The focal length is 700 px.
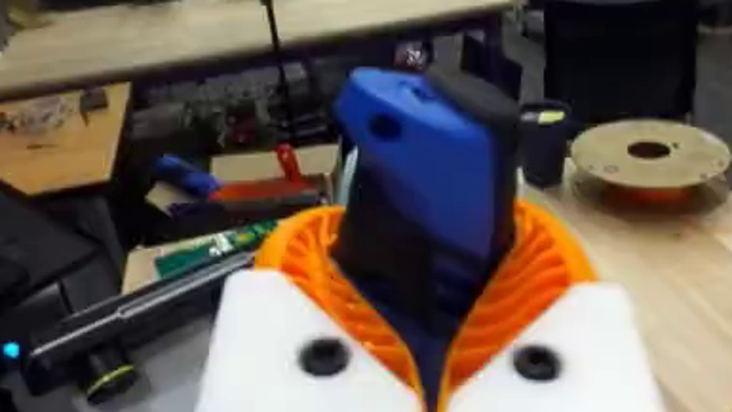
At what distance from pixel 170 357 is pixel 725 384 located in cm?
54.7

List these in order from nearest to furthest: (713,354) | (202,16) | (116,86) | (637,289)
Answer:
(713,354) < (637,289) < (116,86) < (202,16)

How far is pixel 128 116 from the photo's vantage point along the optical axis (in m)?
1.665

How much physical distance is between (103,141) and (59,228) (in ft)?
1.992

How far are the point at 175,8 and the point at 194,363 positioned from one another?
92.88 inches

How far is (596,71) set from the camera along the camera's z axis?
155.5cm

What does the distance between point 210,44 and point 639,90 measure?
115.0 centimetres

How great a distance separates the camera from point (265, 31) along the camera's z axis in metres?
2.018

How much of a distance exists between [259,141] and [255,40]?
0.413 m

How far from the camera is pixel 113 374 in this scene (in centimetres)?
22.4

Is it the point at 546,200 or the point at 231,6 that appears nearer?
the point at 546,200

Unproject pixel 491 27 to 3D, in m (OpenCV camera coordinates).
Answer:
(0.369, -0.526, 1.999)

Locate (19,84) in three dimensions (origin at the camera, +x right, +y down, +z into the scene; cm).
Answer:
(-89.0, -31.6, 184.6)

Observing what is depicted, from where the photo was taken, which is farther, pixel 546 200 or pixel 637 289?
pixel 546 200

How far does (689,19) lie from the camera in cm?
149.8

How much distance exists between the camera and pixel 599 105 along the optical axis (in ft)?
5.207

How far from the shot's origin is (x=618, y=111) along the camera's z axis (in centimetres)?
158.7

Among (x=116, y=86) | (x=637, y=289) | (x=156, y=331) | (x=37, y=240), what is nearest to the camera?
(x=156, y=331)

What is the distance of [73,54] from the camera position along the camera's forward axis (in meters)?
2.040

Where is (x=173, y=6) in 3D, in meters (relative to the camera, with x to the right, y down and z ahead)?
(-0.666, -0.697, 2.439)

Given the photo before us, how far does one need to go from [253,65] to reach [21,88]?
58.7cm

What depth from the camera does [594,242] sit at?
83.2 centimetres

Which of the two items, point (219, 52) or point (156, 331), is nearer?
point (156, 331)
